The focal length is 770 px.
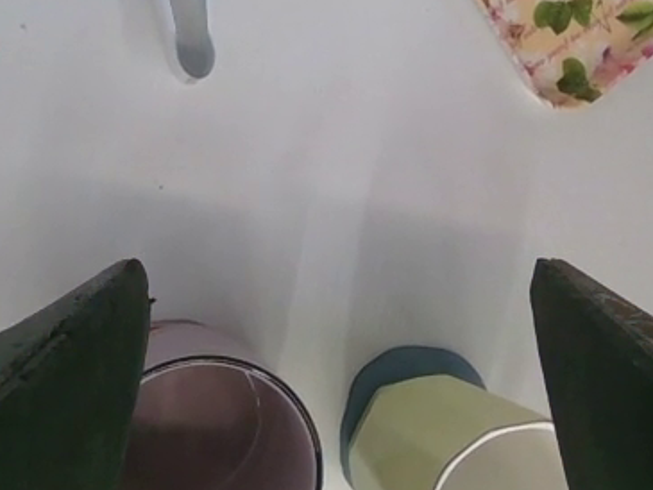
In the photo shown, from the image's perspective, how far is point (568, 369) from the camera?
126 mm

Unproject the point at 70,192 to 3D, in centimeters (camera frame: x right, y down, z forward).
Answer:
(-11.2, -2.4, 33.9)

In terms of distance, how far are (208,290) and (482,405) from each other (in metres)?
0.13

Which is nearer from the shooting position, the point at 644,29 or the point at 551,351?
the point at 551,351

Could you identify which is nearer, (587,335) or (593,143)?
(587,335)

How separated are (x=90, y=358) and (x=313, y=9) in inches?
10.89

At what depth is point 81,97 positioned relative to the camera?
336 mm

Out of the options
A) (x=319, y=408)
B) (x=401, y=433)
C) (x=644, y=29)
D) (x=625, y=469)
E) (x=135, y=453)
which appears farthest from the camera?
(x=644, y=29)

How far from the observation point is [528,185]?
0.40 meters

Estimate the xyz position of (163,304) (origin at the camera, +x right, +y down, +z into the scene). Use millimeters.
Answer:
(-73, 26, 354)

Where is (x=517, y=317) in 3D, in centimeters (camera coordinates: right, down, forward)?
(10.0, 3.7, 40.3)

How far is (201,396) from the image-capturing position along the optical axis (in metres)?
0.35

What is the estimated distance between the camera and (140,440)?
13.62 inches

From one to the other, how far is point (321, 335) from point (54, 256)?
127 mm

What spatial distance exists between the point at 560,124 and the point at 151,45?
0.21m

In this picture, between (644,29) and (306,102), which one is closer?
(306,102)

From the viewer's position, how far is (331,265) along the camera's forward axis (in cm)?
37.3

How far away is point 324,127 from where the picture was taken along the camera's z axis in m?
0.37

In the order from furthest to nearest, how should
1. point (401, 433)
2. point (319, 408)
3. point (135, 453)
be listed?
point (319, 408) > point (135, 453) > point (401, 433)

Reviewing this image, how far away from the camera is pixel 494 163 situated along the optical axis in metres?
0.39

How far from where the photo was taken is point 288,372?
37.2 cm

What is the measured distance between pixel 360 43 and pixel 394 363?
15.8 centimetres

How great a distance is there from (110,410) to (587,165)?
1.107ft
